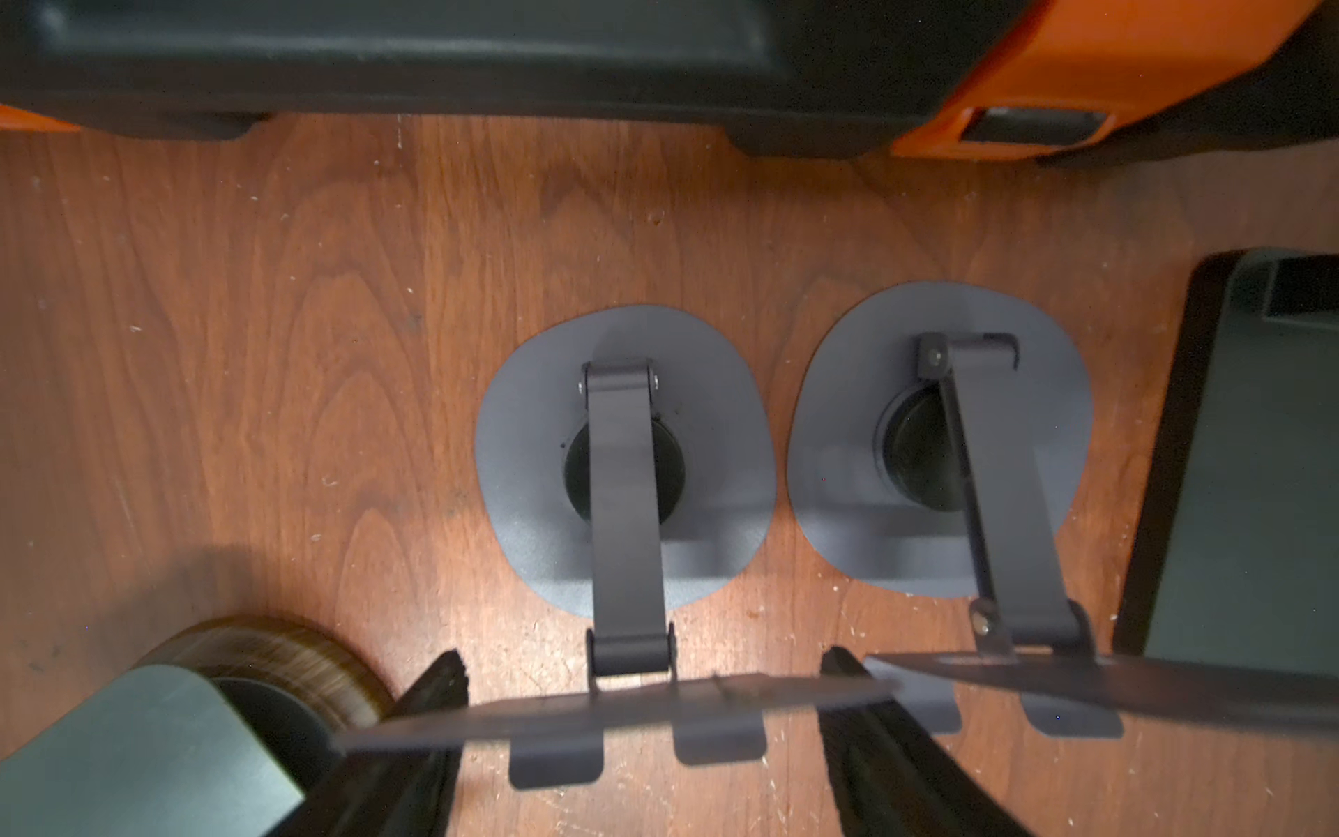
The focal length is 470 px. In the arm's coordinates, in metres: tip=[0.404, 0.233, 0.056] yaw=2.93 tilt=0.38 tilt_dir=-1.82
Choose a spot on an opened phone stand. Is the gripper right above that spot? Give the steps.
Opened phone stand: at (622, 465)
Spot straight below the gripper: (649, 675)
Error right in the picture ~ -0.007 m
Error up in the picture ~ 0.037 m
Picture right, in the arm's axes = (cos(yaw), sin(yaw)) = (cos(2.93), sin(2.93)) = (-0.978, 0.210)
Picture up, in the arm's axes = (-sin(yaw), cos(yaw)) = (-0.210, -0.978)
Move = error right * picture right + error up * picture up = -0.007 * (-0.978, 0.210) + 0.037 * (-0.210, -0.978) = (-0.001, -0.038) m
New position = tip + move = (0.404, 0.233) + (-0.001, -0.038) = (0.403, 0.195) m
Length of the move = sqrt((-0.001)**2 + (-0.038)**2) = 0.038 m
Lined up (within 0.02 m)? 0.038 >= 0.02, so no
